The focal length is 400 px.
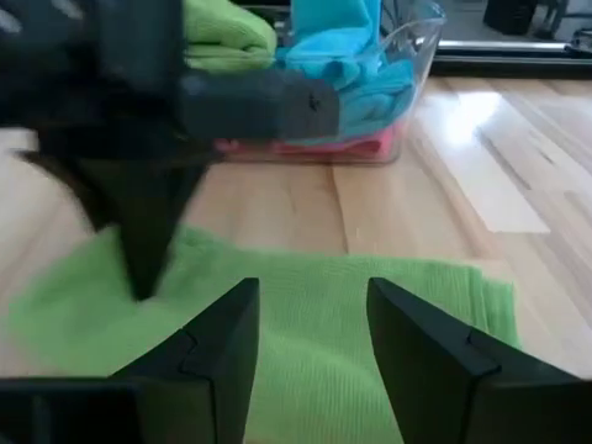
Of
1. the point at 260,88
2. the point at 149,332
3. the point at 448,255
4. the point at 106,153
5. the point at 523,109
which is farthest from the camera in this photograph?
the point at 523,109

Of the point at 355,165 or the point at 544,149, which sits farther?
the point at 544,149

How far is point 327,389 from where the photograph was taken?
16.0cm

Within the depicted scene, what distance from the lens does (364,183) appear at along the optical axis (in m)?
0.300

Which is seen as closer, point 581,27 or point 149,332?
point 149,332

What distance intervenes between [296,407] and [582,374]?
12.8 centimetres

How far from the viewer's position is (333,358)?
17.4 centimetres

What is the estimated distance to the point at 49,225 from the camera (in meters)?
0.246

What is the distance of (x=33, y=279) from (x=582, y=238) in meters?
0.325

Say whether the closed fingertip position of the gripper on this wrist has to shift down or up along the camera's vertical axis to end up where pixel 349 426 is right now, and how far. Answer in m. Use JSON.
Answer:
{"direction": "down", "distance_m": 0.058}

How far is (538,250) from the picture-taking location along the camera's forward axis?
0.246 metres

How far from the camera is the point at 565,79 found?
51.3cm

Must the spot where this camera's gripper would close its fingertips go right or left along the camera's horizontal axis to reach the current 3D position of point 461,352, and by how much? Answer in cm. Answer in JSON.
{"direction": "right", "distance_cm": 2.1}

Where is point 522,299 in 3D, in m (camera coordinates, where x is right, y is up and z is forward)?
(0.119, -0.041, 0.214)

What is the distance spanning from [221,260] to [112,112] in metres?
0.109

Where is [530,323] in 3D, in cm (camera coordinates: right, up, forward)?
(11.6, -5.0, 20.0)

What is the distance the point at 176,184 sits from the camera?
17.9cm

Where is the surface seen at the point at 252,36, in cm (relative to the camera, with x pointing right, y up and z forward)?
(-1.9, 8.2, 17.6)

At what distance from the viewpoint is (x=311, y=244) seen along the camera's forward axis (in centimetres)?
24.2

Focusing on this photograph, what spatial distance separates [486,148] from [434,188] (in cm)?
9.3

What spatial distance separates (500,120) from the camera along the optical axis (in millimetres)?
405

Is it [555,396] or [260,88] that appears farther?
[260,88]

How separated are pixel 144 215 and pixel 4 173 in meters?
0.202

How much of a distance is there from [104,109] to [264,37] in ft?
0.273

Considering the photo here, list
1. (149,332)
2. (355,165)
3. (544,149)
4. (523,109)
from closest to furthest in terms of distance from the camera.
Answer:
(149,332)
(355,165)
(544,149)
(523,109)

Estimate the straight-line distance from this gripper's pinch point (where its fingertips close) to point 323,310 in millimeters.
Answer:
93

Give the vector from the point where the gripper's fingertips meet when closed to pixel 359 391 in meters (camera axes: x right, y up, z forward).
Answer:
(0.018, -0.048, 0.050)
